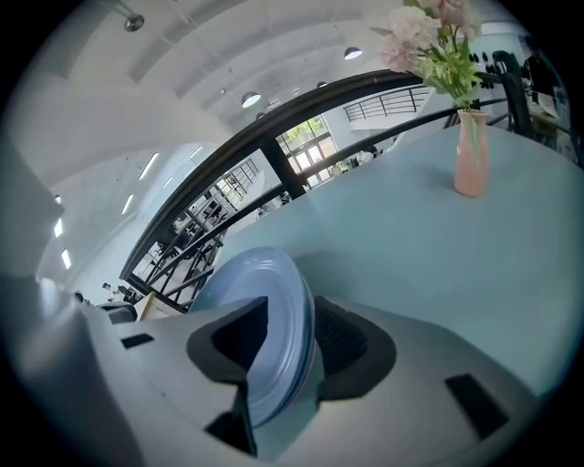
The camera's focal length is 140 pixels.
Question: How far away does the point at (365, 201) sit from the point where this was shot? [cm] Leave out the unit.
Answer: 25.1

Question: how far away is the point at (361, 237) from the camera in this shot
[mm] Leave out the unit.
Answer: 198

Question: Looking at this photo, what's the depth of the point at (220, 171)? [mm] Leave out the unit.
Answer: 418

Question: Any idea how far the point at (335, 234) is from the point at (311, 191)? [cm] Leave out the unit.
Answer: 22.1

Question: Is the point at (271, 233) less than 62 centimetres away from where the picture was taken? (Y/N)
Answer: Y

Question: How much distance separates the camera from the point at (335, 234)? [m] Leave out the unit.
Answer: 0.232

